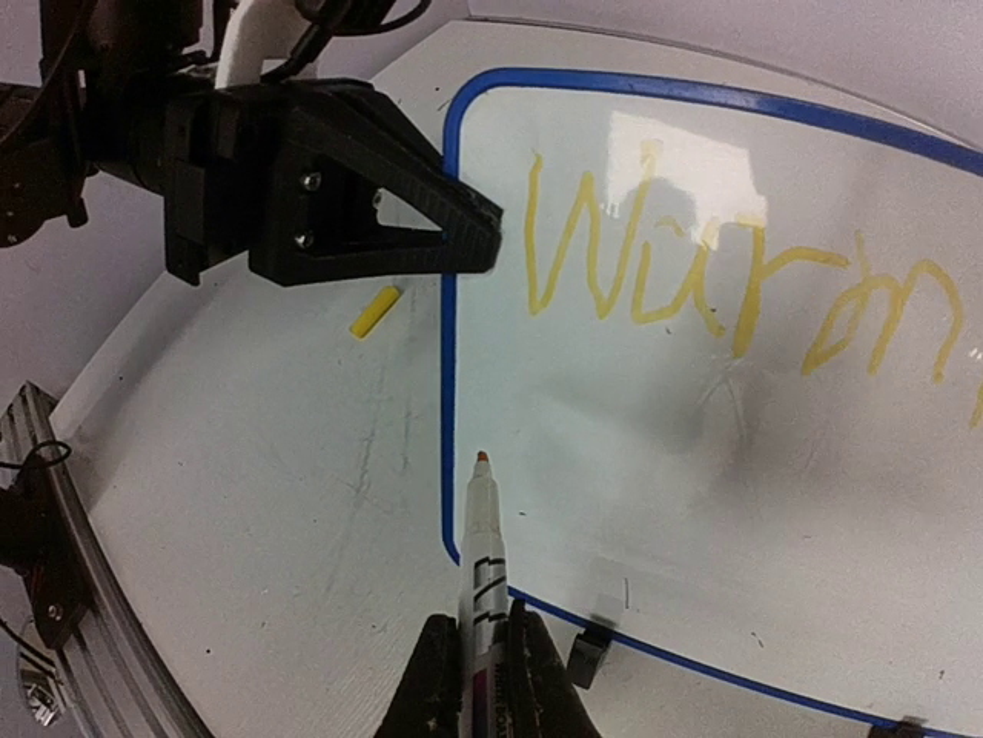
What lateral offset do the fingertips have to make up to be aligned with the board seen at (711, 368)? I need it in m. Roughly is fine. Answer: right: 0.06 m
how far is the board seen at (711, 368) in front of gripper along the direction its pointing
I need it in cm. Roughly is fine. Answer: 7 cm
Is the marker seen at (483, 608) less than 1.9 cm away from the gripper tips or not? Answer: yep
